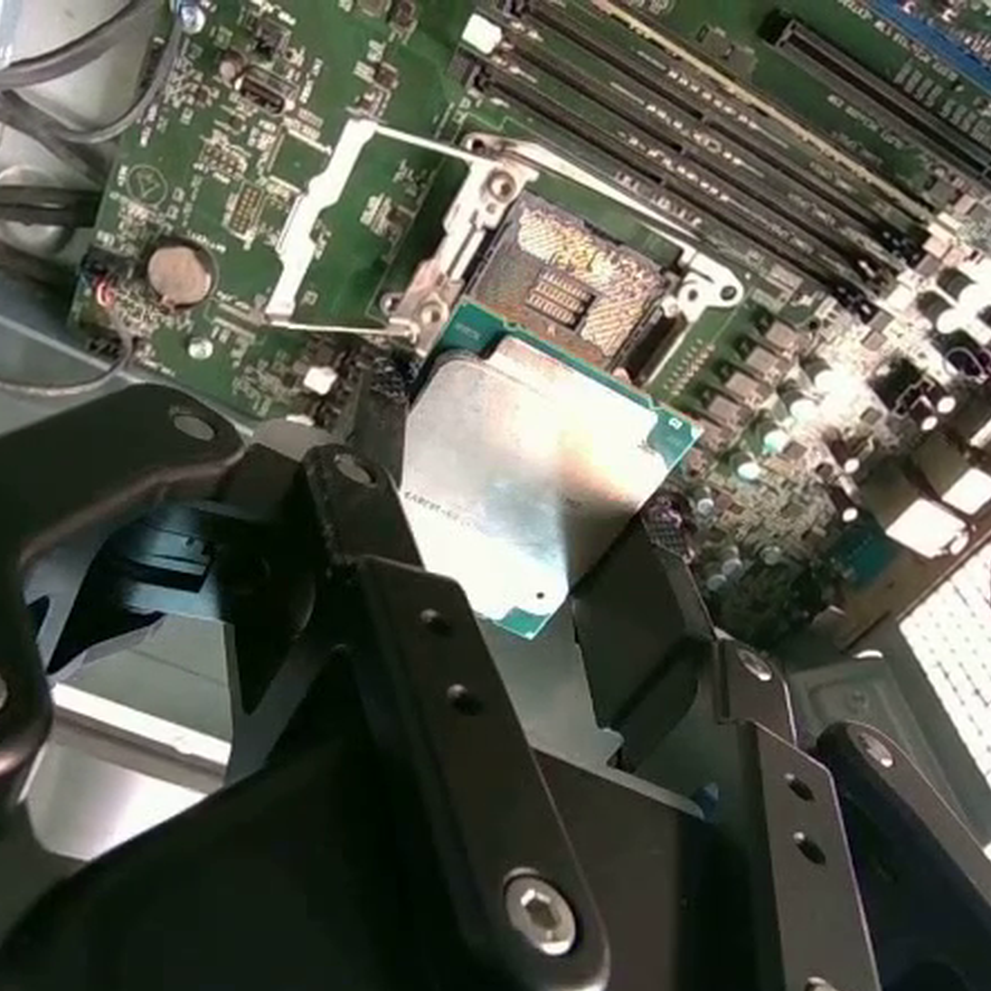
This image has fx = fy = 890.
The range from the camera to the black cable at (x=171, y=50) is 25 centimeters.
